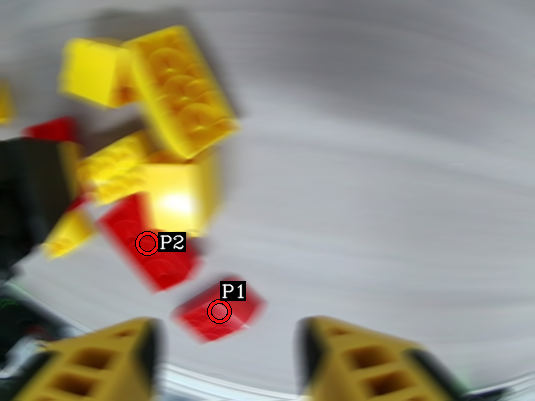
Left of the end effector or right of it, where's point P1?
Easy: left.
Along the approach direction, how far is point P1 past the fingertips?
Point P1: 3.0 in.
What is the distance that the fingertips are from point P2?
Around 4.5 in to point P2.
